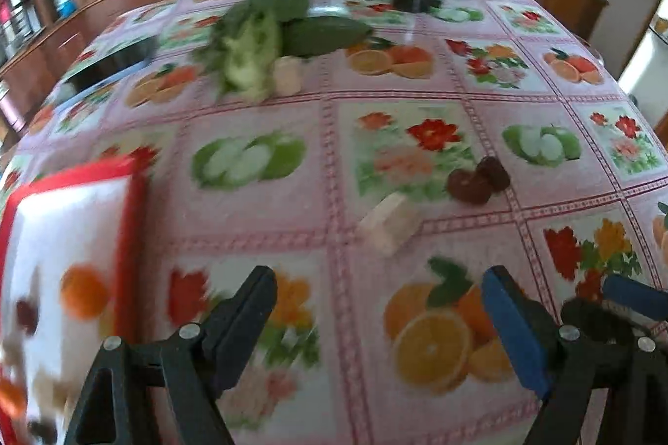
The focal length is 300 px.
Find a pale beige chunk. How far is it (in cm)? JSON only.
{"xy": [390, 223], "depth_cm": 15.5}
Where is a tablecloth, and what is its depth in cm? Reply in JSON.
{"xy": [554, 163], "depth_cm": 22.0}
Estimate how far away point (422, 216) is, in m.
0.183
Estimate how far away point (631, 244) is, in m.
0.178
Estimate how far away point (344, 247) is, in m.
0.167
